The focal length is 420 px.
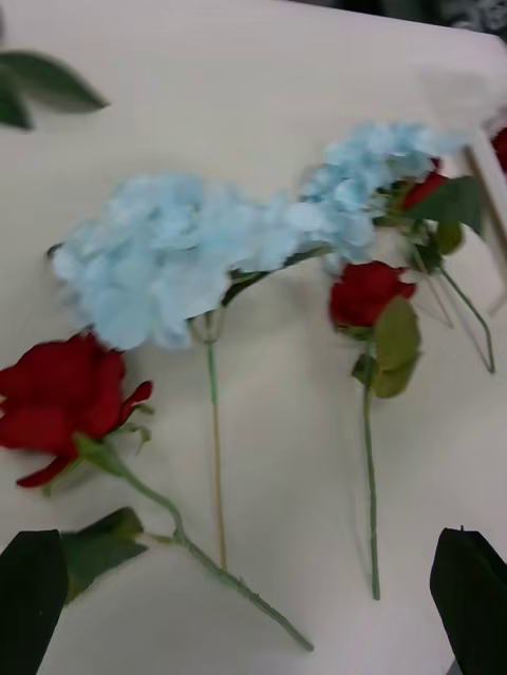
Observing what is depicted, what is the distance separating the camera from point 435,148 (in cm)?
41.0

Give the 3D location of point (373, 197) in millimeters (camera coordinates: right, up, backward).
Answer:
(118, 136, -399)

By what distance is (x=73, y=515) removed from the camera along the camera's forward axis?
25.6 cm

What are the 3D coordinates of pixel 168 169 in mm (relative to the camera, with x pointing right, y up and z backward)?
(-69, 141, -345)

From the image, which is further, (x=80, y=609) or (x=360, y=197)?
(x=360, y=197)

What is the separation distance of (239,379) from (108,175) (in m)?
0.19

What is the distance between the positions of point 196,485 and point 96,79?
1.076 feet

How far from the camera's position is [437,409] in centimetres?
47.9

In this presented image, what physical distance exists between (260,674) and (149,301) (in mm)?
287

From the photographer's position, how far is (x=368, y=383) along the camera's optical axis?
0.40 meters

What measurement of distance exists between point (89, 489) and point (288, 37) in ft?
1.70

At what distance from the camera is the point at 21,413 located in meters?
0.20

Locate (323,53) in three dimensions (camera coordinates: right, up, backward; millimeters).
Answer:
(89, 352, -506)

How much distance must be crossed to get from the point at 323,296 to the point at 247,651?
30.4 cm

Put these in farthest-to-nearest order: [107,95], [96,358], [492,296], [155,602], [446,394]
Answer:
[492,296] → [446,394] → [107,95] → [155,602] → [96,358]

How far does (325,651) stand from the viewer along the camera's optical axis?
0.33 m

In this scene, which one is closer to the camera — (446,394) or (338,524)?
(338,524)

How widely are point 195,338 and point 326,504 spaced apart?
0.19m

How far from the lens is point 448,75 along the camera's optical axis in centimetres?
69.1

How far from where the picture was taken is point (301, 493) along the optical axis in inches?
13.85

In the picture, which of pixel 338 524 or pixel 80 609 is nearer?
pixel 80 609

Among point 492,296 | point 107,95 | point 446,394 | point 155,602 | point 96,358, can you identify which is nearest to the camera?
point 96,358

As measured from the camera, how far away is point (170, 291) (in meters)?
0.20
